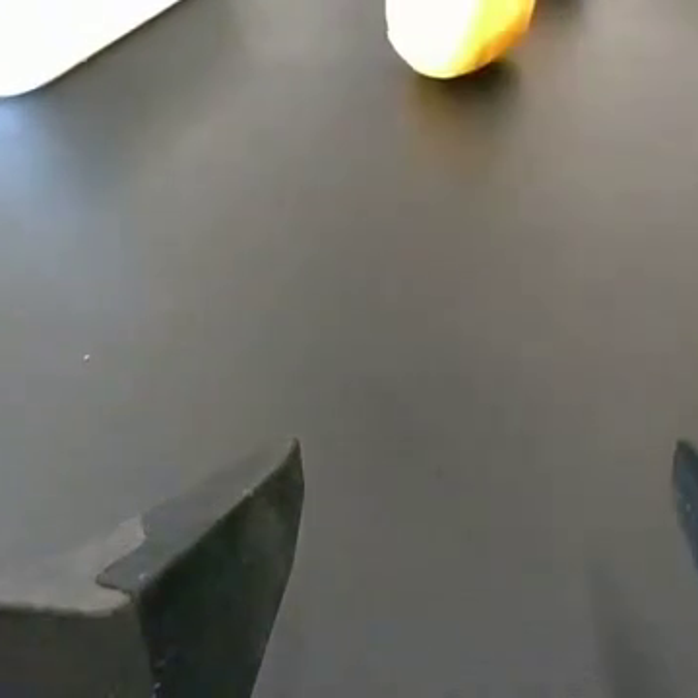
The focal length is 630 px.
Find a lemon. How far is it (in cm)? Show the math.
Location: (452, 35)
Edges: (390, 39), (518, 39)
Size in pixels = 518 - 390 = 128 px
Physical size ~ 5.8 cm
Distance = focal length * physical size / size in pixels = 630 * 5.8 / 128 = 28.5 cm
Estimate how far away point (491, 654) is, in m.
0.133
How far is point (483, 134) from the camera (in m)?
0.260
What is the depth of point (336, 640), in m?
0.137
